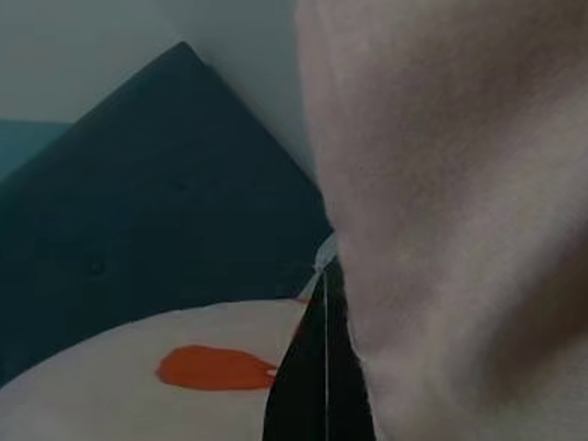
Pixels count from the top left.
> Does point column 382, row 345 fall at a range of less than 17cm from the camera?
yes
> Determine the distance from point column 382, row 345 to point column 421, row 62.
It comes to 3.3cm.
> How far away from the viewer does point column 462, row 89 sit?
Somewhere near 5.8cm.
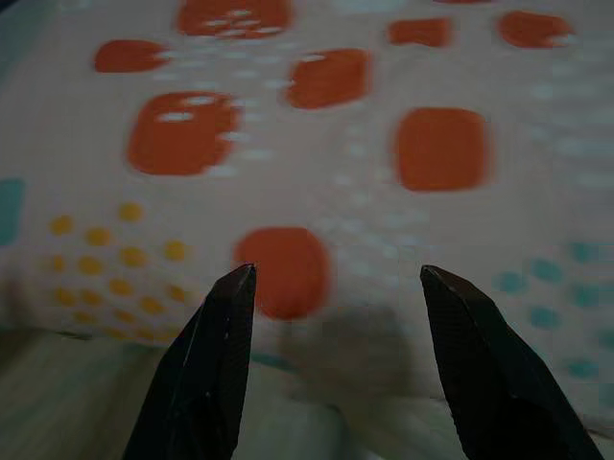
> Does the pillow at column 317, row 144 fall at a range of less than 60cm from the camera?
yes
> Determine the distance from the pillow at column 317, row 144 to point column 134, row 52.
It comes to 17.1cm.
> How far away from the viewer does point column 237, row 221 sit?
Somewhere near 22.8cm.
